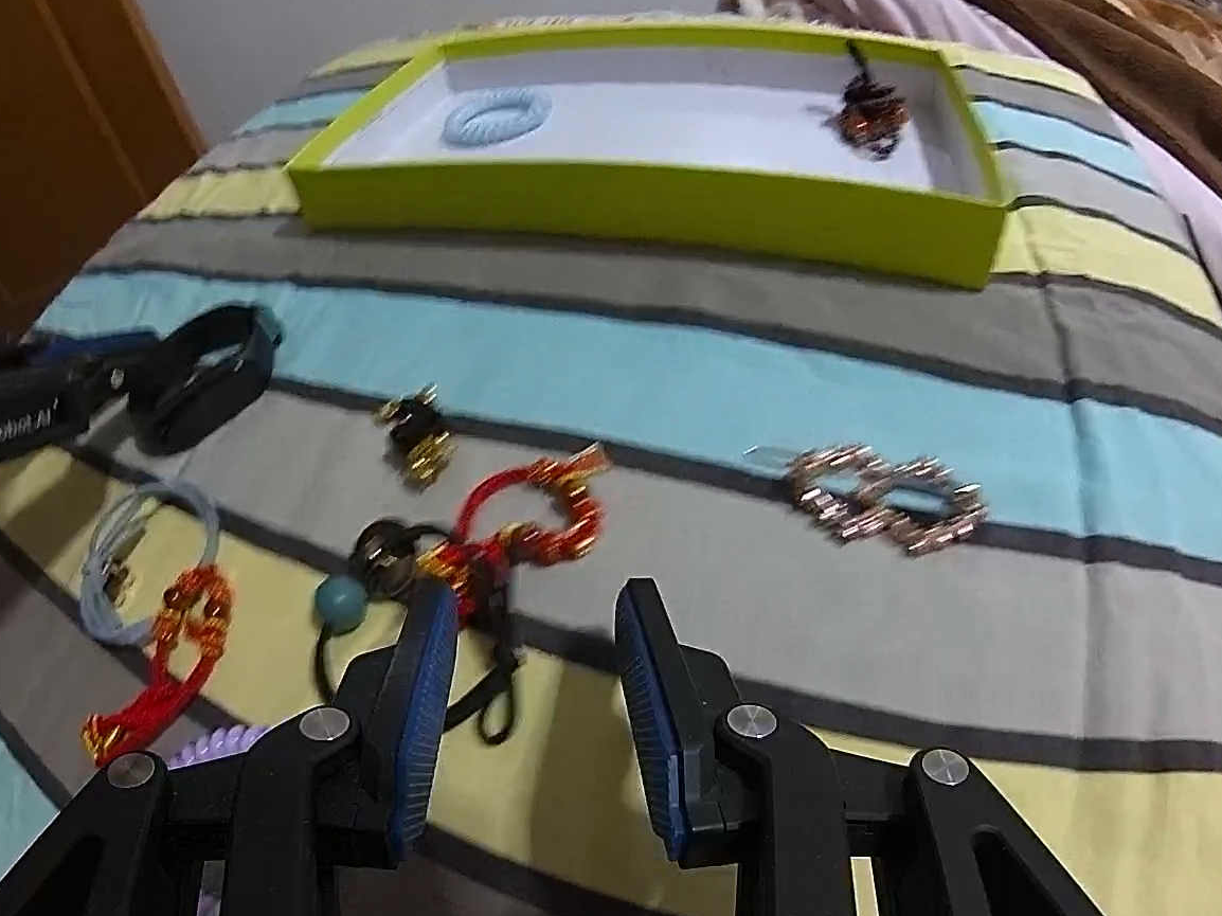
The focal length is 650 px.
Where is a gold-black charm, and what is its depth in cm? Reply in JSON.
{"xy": [419, 430], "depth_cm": 17.4}
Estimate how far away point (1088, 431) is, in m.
0.133
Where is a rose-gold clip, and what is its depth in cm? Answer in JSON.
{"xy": [885, 504], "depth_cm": 14.0}
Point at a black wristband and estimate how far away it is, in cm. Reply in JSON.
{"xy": [208, 388], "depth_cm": 20.3}
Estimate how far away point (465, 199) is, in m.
0.229
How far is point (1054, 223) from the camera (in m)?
0.181
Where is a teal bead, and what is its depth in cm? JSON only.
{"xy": [340, 605], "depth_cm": 14.8}
